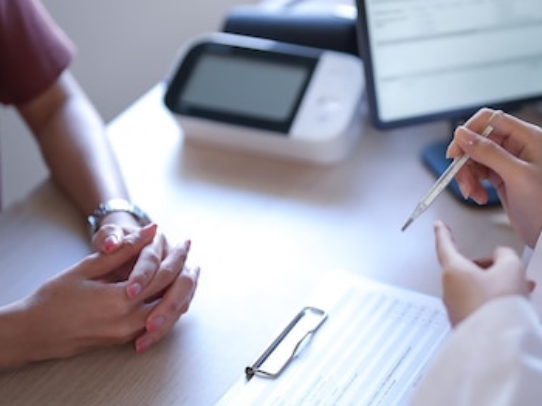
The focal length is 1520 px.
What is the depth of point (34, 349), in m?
1.171
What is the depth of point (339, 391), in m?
1.140
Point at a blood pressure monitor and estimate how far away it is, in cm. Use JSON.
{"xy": [268, 96], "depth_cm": 143.5}
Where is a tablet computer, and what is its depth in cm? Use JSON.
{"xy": [476, 13], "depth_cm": 140.1}
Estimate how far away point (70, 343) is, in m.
1.176
